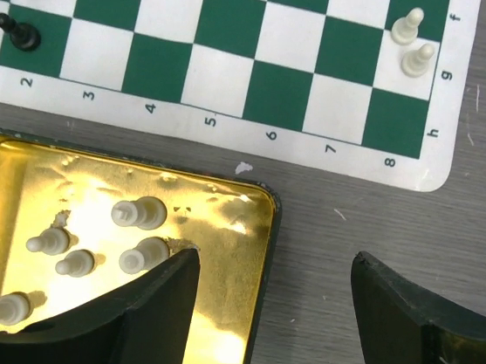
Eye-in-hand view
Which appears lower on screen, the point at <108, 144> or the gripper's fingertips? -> The gripper's fingertips are lower in the picture.
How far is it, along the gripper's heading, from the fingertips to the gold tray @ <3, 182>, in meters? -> The gold tray @ <3, 182>: 0.074 m.
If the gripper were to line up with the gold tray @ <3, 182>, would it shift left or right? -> Left, judging by the image.
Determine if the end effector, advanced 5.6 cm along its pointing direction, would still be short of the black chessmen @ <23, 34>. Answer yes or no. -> Yes.
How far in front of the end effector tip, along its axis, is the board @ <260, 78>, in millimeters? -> 127 mm forward.
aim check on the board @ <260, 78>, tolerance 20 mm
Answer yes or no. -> Yes.
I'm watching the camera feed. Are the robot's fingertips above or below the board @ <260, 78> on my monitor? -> In the camera image, the robot's fingertips are below the board @ <260, 78>.
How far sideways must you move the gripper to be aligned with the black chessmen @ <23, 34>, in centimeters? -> Best guess: 14.4 cm to the left.
